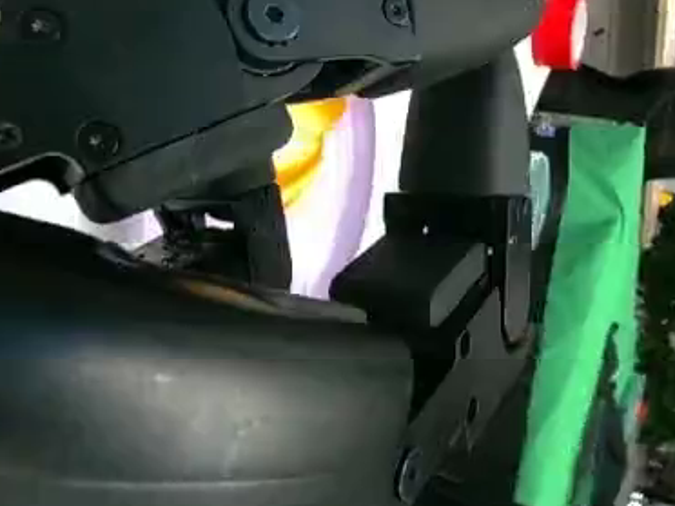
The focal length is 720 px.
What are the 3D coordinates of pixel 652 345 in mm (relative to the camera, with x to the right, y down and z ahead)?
(1673, 498, 3670)

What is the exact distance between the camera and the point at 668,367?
144.02 inches

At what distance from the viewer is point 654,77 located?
53.84 inches

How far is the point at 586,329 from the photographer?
96.7 centimetres

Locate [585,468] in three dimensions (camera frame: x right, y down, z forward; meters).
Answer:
(0.392, 0.342, 1.116)

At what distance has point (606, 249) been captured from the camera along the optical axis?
103.1 cm

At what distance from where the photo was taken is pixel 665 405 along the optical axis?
3.728m

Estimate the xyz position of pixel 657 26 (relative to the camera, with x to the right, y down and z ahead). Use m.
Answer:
(0.786, -0.558, 1.634)

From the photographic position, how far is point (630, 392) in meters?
1.473

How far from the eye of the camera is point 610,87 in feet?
4.551

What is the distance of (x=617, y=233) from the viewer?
41.61 inches

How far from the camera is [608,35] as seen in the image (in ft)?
6.110
